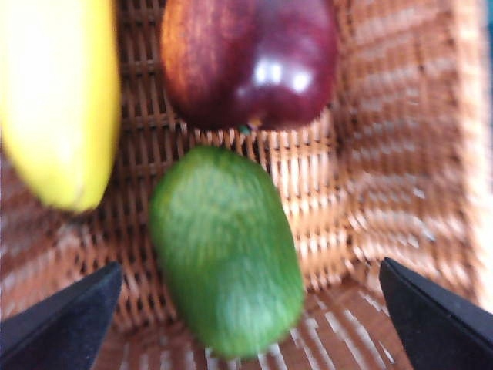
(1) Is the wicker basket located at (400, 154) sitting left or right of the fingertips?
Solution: Hmm, right.
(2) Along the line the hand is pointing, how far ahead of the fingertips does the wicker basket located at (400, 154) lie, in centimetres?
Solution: 3.9 centimetres forward.
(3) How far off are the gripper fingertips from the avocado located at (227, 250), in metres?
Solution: The fingertips are 0.013 metres from the avocado located at (227, 250).
